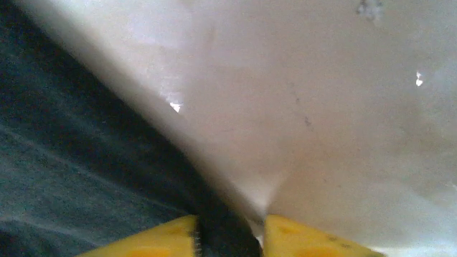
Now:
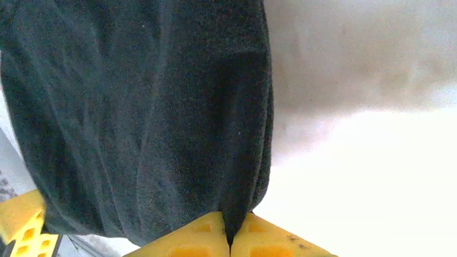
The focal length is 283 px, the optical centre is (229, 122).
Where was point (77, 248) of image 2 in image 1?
out of view
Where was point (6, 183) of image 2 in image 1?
out of view
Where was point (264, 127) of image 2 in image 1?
moved
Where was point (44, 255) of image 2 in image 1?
out of view
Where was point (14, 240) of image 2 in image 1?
out of view
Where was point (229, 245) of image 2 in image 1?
on the gripper
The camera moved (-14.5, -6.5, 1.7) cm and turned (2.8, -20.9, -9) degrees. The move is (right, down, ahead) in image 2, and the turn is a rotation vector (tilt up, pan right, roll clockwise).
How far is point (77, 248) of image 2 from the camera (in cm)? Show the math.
Same point in image 1: out of view, so can't triangulate
Depth ≈ 67.3 cm
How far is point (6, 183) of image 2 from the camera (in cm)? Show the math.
Same point in image 1: out of view, so can't triangulate
Depth ≈ 58.4 cm
